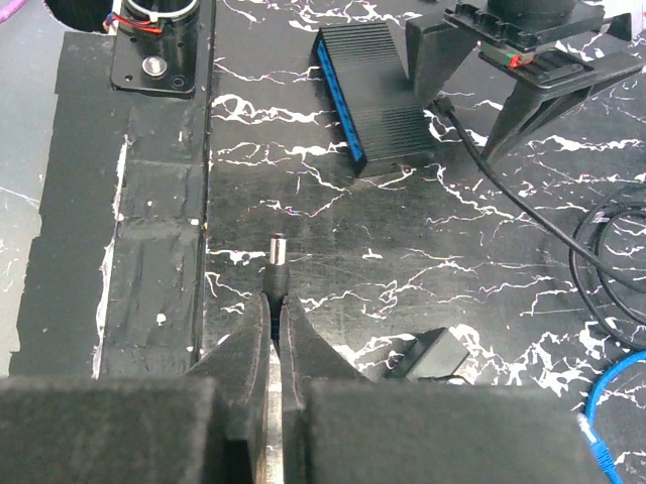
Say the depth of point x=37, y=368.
27cm
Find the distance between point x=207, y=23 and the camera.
39cm
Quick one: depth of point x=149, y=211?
33cm
